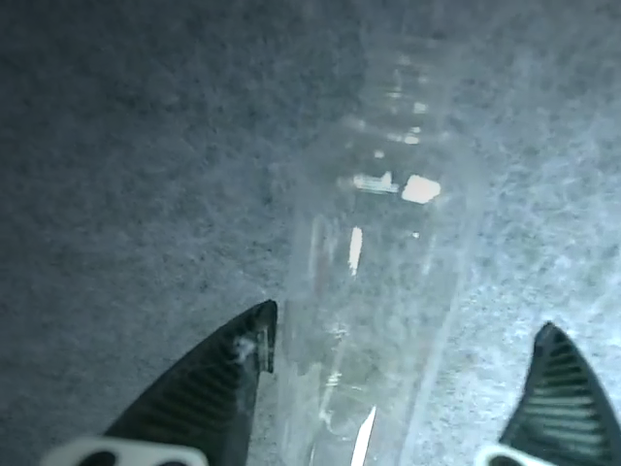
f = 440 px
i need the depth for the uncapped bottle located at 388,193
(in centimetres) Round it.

Close to 12 cm.

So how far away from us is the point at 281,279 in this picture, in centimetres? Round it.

About 13 cm from the camera.

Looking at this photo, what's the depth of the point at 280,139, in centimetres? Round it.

The camera is 11 cm from the point at 280,139.

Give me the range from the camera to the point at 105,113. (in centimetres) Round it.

11 cm from the camera.

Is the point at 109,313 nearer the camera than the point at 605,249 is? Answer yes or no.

No.

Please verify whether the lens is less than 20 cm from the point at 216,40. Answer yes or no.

Yes.

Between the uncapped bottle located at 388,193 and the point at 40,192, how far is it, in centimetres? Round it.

10 cm

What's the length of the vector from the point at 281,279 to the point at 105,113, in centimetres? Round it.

6 cm or so.

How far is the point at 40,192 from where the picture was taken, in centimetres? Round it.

About 12 cm.

